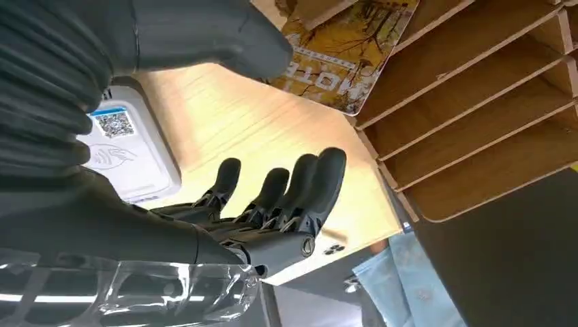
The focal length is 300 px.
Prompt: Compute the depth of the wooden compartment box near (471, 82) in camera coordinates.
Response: Around 6.4 inches.

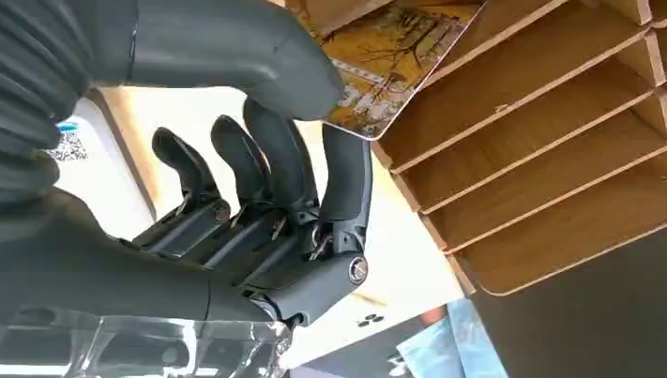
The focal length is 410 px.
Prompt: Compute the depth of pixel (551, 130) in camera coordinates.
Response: Around 6.5 inches.

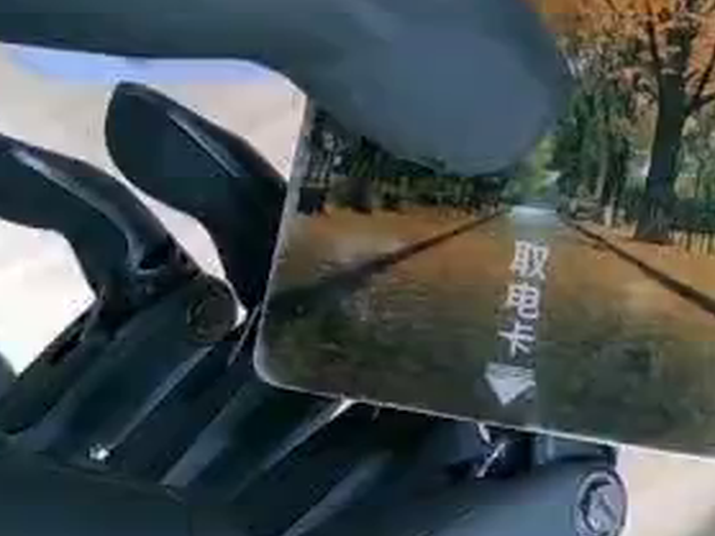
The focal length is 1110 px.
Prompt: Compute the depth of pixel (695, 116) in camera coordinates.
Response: Around 4.7 inches.

